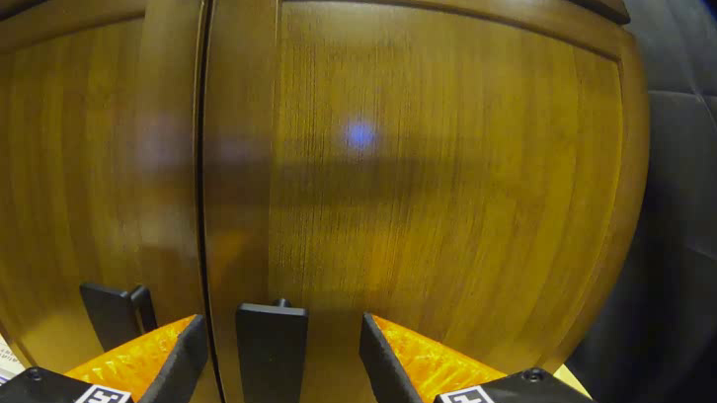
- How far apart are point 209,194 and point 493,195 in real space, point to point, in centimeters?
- Roughly 14.1 cm.
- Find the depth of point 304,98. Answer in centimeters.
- The camera is 13.2 cm from point 304,98.
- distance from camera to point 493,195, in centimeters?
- 15.4 cm from the camera.
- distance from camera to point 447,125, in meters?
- About 0.142 m from the camera.
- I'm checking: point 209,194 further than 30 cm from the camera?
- no
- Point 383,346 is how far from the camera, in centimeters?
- The depth is 12.0 cm.
